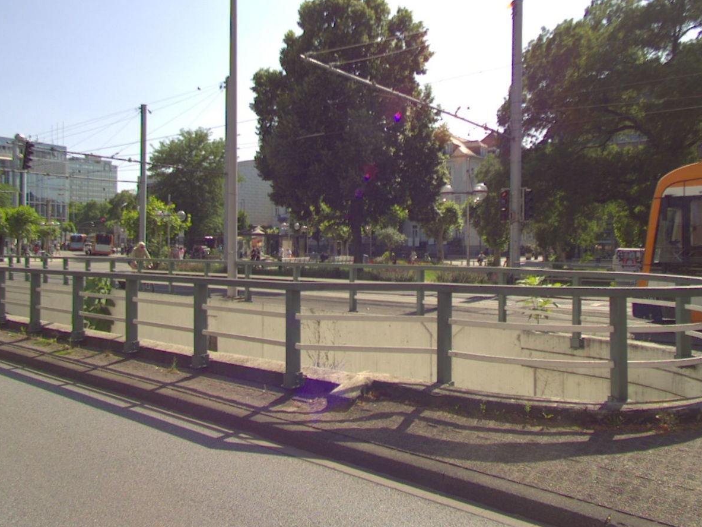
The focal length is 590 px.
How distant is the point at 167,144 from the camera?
69.5 metres

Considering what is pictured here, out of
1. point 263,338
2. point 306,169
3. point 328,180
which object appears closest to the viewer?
point 263,338

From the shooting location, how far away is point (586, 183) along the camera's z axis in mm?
33108

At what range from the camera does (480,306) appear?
17303 mm

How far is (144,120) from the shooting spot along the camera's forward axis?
35.7 meters

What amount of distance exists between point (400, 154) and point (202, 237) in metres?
43.0

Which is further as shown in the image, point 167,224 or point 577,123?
point 167,224

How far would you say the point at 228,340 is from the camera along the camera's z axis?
13032 millimetres

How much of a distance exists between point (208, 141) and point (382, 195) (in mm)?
48541

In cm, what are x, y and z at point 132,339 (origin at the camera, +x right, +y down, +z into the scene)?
(-580, 196, 1554)

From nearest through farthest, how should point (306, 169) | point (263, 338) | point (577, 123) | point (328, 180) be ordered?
1. point (263, 338)
2. point (328, 180)
3. point (306, 169)
4. point (577, 123)

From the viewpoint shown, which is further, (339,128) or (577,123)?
(577,123)

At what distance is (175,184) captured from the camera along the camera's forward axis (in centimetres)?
6776

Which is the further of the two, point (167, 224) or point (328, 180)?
point (167, 224)

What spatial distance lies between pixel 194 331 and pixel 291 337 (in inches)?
125

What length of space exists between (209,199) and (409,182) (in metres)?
47.6

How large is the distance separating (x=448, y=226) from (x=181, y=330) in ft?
156

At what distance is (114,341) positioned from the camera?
16.1 meters

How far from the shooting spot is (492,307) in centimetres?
1737

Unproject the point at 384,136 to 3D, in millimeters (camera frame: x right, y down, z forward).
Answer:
(1702, -6360, 30439)

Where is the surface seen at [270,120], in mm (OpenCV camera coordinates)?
(-4368, -7497, 31436)

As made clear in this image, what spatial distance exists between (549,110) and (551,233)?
42.6 ft

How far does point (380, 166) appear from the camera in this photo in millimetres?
29782
